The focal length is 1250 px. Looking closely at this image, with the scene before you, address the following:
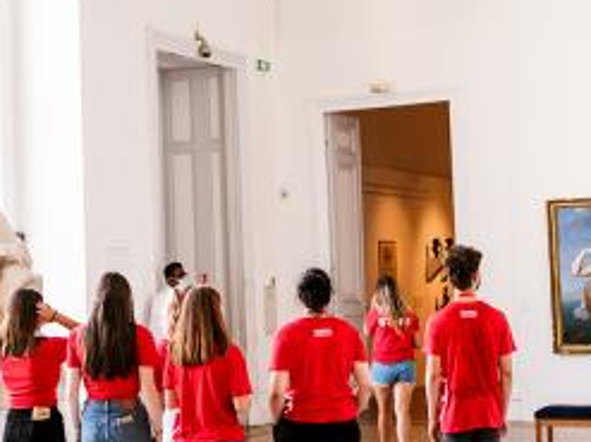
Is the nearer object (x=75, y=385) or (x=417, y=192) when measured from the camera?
(x=75, y=385)

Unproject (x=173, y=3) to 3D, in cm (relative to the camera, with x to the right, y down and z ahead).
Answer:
(-146, -260, 1484)

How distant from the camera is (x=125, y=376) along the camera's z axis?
688cm

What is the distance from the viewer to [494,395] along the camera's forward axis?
22.8 feet

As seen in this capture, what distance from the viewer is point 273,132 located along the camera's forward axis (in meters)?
16.8

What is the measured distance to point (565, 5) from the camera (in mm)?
15484

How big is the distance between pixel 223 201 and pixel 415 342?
4928mm

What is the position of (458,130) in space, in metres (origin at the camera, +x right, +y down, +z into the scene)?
(2.07, -1.16, 16.04)

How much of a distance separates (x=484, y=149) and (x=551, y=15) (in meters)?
1.84

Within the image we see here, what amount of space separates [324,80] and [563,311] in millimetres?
4418

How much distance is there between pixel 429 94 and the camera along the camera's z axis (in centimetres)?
1620

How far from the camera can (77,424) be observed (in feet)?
24.0

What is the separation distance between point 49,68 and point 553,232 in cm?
640

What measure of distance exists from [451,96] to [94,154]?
5022 mm

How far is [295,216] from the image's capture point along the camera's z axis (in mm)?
16973

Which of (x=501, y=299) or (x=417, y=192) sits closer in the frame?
(x=501, y=299)

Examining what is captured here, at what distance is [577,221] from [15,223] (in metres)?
6.72

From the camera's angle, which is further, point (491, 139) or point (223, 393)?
point (491, 139)

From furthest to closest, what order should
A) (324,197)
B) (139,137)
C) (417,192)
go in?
(417,192) → (324,197) → (139,137)

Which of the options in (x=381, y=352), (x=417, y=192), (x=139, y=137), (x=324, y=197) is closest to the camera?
(x=381, y=352)

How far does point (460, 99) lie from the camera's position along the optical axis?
16018 mm

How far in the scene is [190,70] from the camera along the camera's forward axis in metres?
16.1

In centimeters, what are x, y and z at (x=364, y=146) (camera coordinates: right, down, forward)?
(115, -124, 2089)
